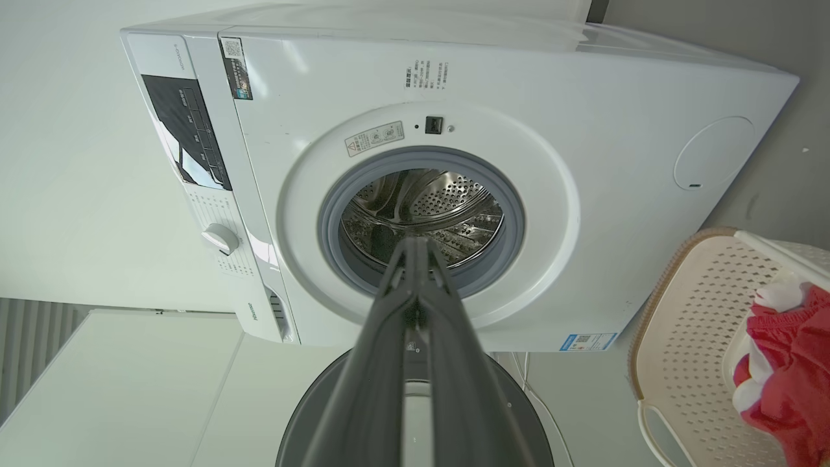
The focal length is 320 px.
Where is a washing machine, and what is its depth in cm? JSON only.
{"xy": [537, 140], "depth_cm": 42.6}
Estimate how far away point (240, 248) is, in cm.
53.6
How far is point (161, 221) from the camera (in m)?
1.224
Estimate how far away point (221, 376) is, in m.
1.321
